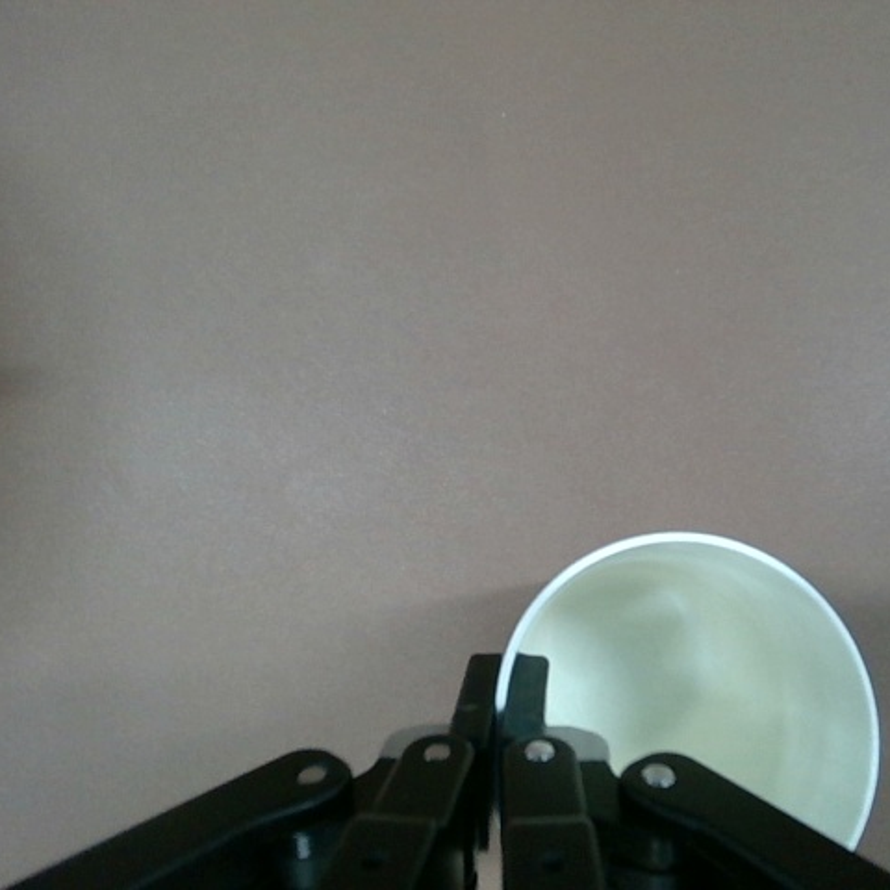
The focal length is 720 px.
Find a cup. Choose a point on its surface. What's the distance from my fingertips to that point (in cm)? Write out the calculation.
Where the fingertips would meet: pixel (505, 724), depth ≈ 16.4 cm
Cup: pixel (686, 644), depth ≈ 20.9 cm
Forward = object depth - fingertip depth = 20.9 - 16.4 = 4.5 cm
Right of the fingertips ≈ 5.0 cm
Down from the fingertips ≈ -0.7 cm
Total distance = sqrt(forward^2 + right^2 + down^2) = sqrt(4.5^2 + 5.0^2 + (-0.7)^2) = 6.8 cm
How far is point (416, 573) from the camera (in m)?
0.230
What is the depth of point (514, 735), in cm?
12.7
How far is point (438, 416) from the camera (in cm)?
23.7
